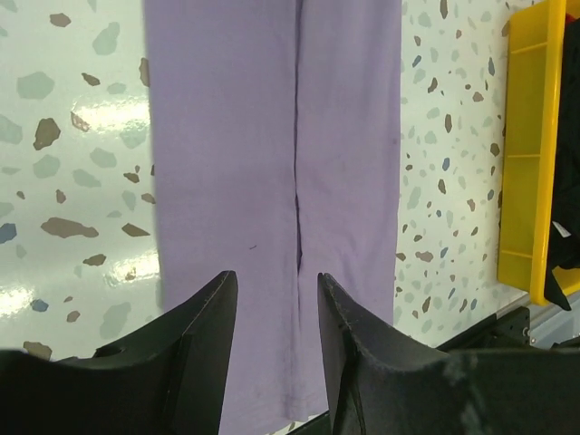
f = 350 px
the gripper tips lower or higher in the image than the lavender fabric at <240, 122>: Lower.
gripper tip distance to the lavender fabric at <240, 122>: 16.5 cm.
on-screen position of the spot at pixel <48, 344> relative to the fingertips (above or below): Below.
